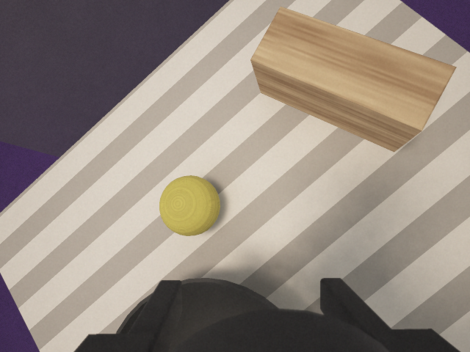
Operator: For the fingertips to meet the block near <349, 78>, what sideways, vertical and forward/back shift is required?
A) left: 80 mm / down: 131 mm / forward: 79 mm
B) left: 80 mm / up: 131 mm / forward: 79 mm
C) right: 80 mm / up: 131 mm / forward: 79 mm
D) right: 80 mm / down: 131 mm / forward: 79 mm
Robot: C
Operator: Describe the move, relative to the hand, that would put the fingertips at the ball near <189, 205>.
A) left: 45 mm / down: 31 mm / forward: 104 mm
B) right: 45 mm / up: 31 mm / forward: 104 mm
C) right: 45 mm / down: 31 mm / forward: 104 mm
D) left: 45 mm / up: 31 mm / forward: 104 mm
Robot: D
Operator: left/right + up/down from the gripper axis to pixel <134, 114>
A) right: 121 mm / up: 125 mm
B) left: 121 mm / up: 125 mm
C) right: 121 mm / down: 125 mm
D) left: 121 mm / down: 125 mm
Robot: B
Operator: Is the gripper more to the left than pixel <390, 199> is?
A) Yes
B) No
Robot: A
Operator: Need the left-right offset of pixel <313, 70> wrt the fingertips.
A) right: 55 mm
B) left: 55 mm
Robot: A
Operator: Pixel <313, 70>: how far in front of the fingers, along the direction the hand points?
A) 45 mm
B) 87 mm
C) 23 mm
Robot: B
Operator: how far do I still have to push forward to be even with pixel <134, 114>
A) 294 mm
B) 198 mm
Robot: B
